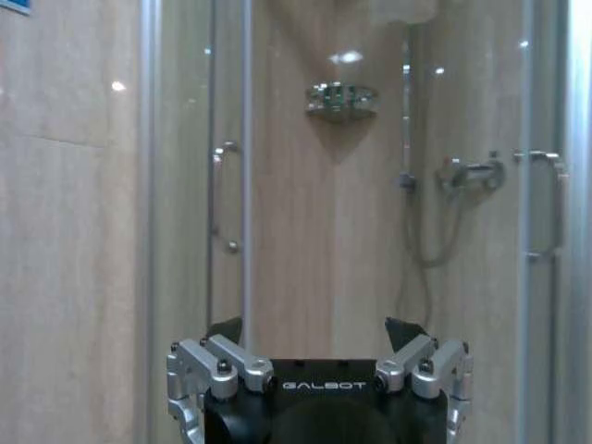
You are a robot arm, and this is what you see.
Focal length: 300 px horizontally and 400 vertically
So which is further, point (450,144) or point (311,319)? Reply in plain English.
That would be point (311,319).
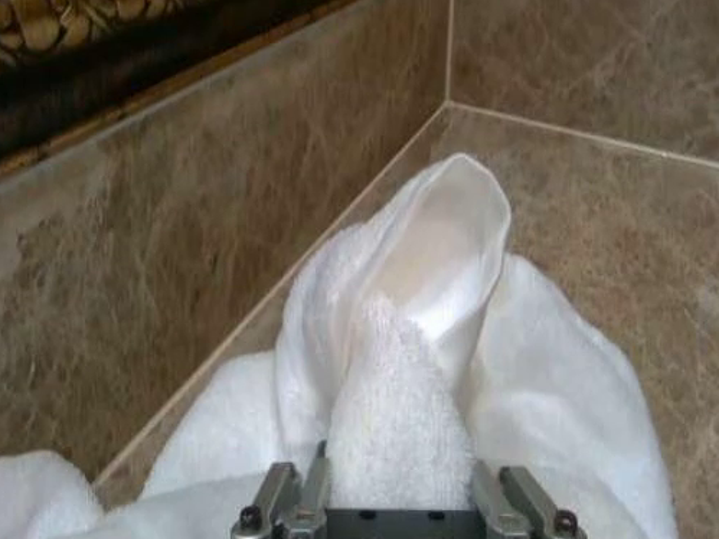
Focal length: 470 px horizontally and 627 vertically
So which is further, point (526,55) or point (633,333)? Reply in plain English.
That would be point (526,55).
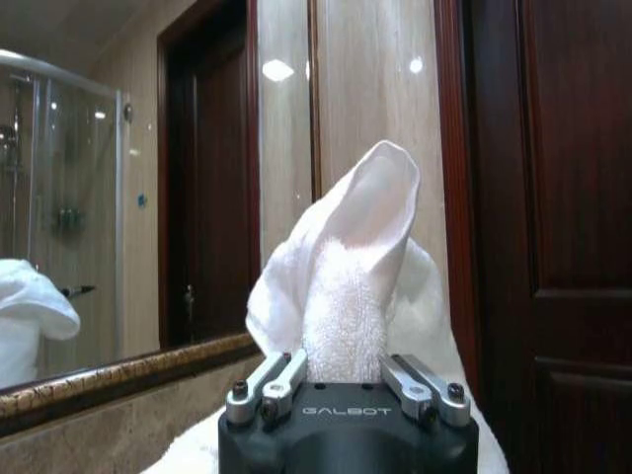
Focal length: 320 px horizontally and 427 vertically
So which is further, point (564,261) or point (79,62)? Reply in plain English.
That would be point (79,62).
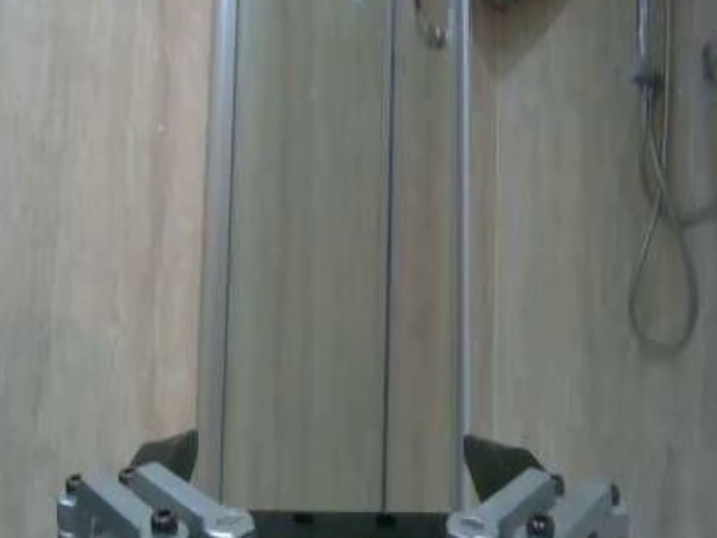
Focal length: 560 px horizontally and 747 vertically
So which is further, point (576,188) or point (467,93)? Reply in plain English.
That would be point (576,188).
